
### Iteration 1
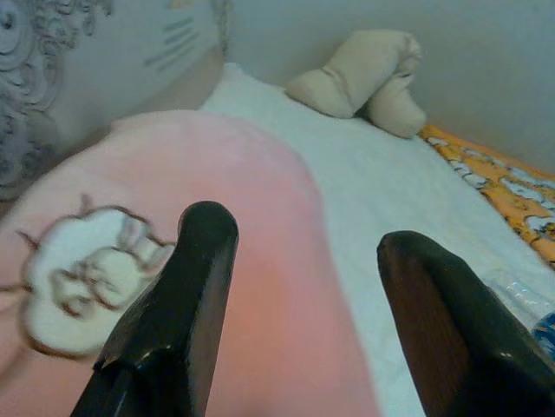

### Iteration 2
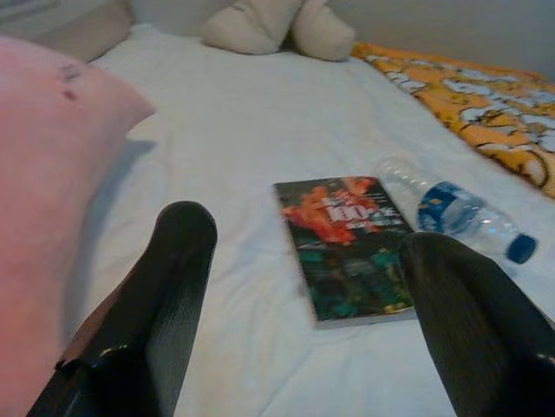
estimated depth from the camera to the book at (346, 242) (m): 0.371
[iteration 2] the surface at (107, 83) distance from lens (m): 0.362
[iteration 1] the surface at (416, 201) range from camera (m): 0.767
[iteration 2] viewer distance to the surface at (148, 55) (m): 0.886
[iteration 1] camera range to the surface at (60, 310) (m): 0.154
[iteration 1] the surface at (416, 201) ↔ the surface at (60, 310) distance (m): 0.729
